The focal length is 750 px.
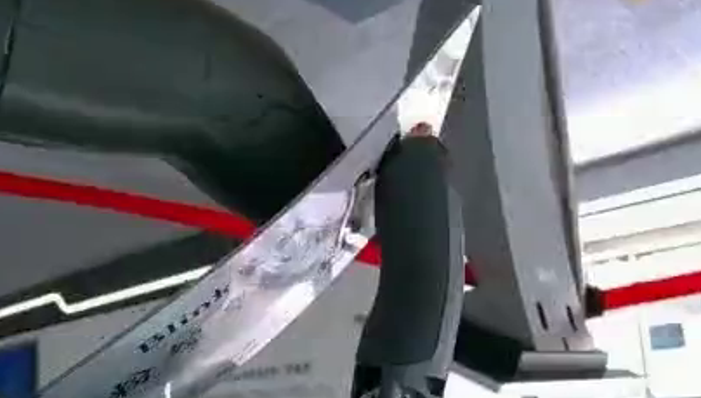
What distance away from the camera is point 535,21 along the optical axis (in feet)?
5.041

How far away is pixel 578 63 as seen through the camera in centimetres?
250.2

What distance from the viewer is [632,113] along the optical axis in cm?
296.1

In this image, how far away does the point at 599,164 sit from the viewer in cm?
356.3

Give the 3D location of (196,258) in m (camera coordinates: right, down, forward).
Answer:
(-0.866, 0.342, 4.269)

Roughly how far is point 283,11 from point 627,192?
79.87 inches

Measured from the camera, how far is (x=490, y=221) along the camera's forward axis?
4.132ft

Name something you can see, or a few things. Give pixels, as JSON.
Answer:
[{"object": "glossy printed card", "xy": [276, 275]}]

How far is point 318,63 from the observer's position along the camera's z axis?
2395 mm

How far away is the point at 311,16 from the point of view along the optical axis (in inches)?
83.52

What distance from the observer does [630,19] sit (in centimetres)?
225.8

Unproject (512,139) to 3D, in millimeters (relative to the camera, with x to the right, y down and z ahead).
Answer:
(291, -103, 1357)
